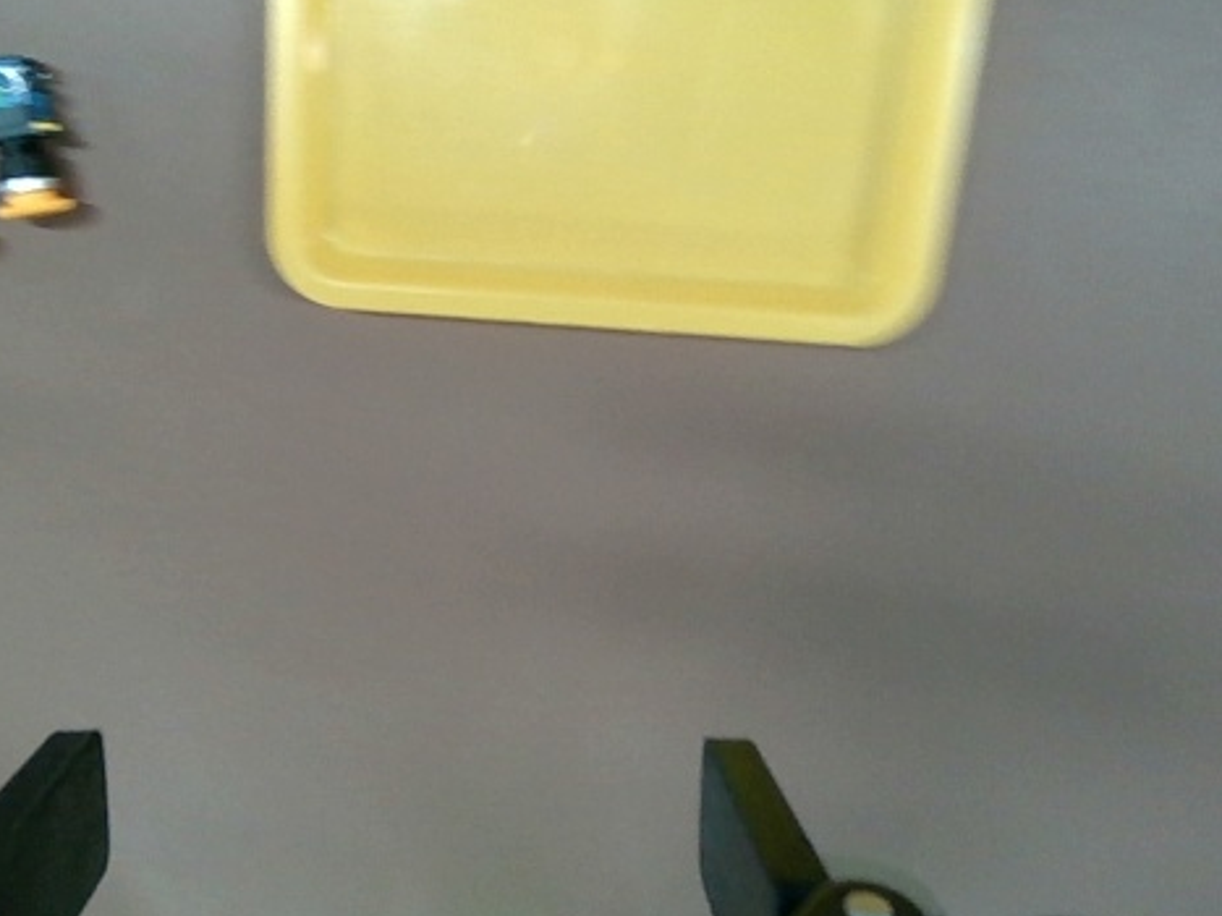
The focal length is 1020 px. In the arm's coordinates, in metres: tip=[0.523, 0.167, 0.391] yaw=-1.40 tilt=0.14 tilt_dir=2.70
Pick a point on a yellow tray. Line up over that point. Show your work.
Yellow tray: pixel (626, 27)
Going straight down, the gripper lands at: (513, 332)
Offset right in the image ≈ 0.056 m
Offset up in the image ≈ 0.155 m
Image right, in the arm's axes = (cos(yaw), sin(yaw)) = (cos(-1.40), sin(-1.40)) = (0.170, -0.985)
Image up, in the arm's axes = (-sin(yaw), cos(yaw)) = (0.985, 0.170)
Move = offset right × image right + offset up × image up = 0.056 × (0.170, -0.985) + 0.155 × (0.985, 0.170) = (0.162, -0.029) m
Target = tip + move = (0.523, 0.167) + (0.162, -0.029) = (0.685, 0.138) m
Length of the move = √(0.162² + (-0.029)²) = 0.165 m
Lined up before the move (within 0.02 m)? 0.165 ≥ 0.02, so no
